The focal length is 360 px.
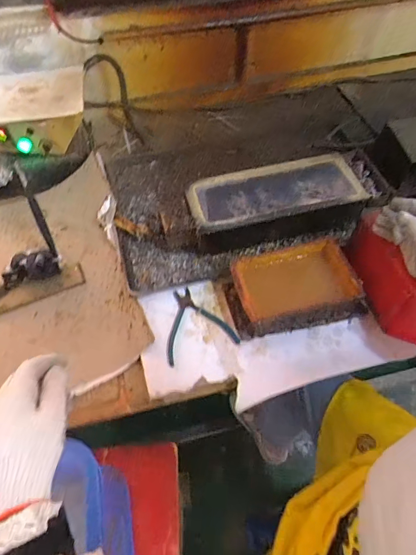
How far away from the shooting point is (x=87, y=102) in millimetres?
1064

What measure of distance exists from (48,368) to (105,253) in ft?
1.319

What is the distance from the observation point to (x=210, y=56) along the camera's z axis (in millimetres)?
1095

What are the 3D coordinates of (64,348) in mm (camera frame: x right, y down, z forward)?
(-276, 137, 698)

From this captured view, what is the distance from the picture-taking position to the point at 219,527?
0.992 m

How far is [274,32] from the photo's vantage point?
3.454ft

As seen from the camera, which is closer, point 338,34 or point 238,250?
point 238,250

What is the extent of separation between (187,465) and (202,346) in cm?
66.5

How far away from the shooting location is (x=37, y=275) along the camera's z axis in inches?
27.86

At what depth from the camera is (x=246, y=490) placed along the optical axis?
1.079m

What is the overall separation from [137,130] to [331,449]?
92.8 centimetres

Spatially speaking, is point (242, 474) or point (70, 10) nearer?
point (70, 10)

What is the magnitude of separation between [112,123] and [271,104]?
48.7cm

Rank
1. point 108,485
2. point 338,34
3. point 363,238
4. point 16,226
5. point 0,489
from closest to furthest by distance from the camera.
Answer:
point 0,489 → point 108,485 → point 363,238 → point 16,226 → point 338,34

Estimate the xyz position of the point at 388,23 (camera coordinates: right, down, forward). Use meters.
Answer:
(0.517, -0.727, 1.040)

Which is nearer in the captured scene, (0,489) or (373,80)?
(0,489)

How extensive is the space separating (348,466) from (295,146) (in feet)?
3.012

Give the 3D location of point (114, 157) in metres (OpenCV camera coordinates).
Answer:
(-0.240, -0.308, 0.929)

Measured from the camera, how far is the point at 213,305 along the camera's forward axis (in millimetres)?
676

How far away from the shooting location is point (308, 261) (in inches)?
26.59

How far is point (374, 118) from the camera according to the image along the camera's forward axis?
3.549 ft

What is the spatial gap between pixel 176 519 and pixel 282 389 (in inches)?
10.21

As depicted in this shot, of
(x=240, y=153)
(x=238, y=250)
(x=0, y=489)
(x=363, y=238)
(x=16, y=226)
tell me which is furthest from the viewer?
(x=240, y=153)
